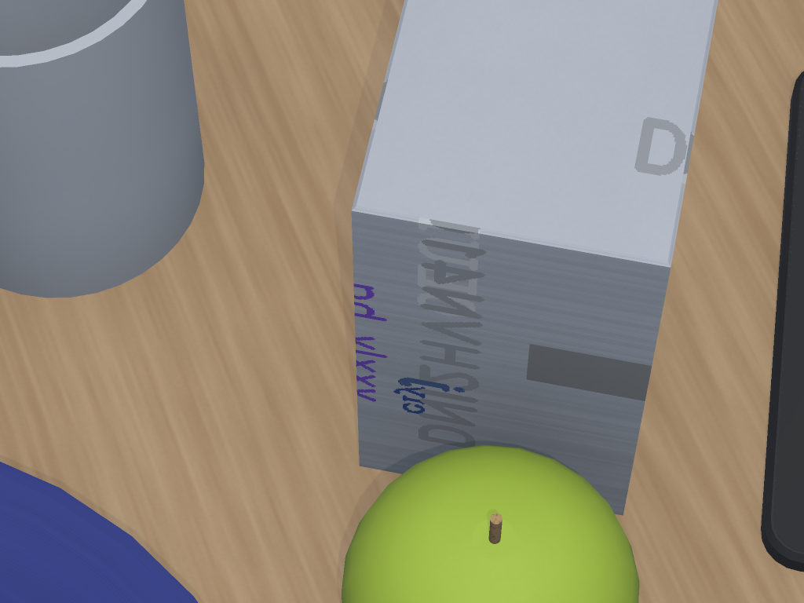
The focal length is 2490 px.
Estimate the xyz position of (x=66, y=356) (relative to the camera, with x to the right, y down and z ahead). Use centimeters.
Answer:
(-8.2, 1.4, 61.1)

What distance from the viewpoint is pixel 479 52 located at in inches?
20.10

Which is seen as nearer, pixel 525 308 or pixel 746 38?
pixel 525 308

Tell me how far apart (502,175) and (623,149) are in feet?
0.083

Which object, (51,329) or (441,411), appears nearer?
(441,411)

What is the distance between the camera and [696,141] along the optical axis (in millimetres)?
642

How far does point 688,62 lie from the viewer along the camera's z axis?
509 millimetres

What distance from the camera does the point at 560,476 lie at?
0.538 metres

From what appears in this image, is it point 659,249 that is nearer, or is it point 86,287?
point 659,249

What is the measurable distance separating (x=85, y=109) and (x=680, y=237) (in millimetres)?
162

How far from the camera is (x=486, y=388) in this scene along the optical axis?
547mm

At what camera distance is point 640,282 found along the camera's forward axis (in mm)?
494

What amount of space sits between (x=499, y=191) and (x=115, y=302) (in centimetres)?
15.5

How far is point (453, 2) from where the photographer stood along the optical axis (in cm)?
51.7

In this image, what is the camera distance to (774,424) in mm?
594

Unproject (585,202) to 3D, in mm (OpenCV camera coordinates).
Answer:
(36, -20, 493)

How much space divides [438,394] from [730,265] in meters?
0.106
